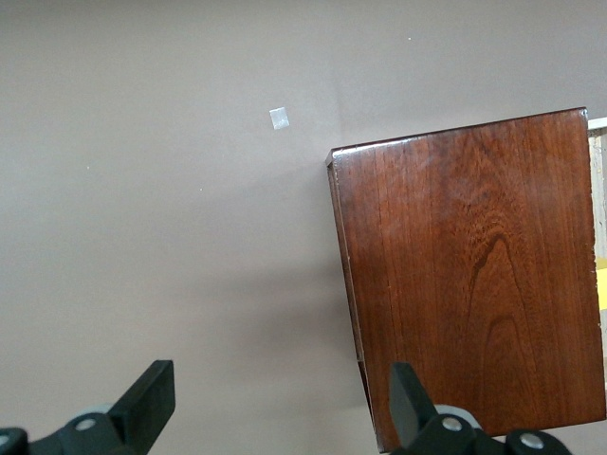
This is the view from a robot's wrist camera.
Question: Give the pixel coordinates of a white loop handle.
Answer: This image doesn't seem to have a white loop handle in it.

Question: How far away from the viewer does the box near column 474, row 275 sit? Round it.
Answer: ~0.38 metres

